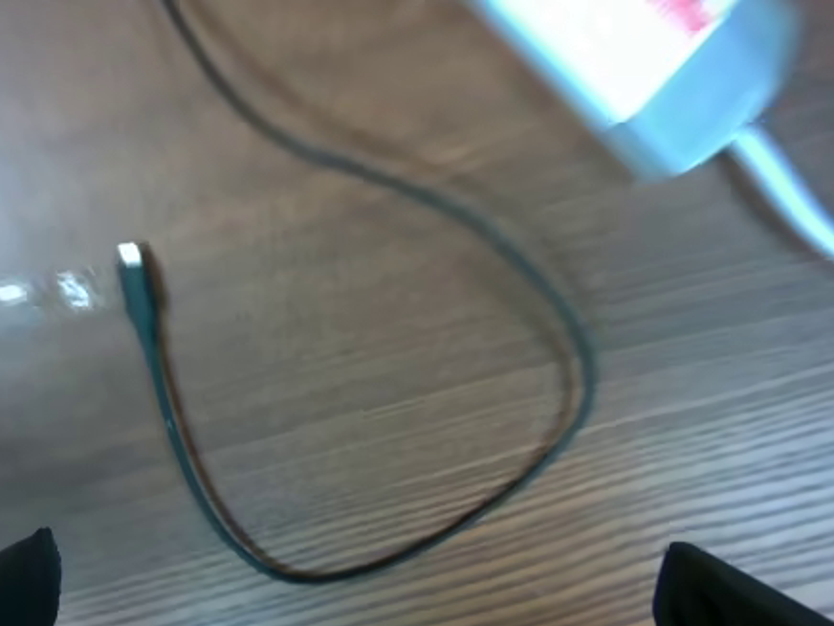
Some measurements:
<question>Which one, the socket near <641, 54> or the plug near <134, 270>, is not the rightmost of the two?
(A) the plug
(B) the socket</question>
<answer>A</answer>
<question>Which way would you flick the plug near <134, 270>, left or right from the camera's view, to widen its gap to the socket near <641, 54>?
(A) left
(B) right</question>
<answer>A</answer>
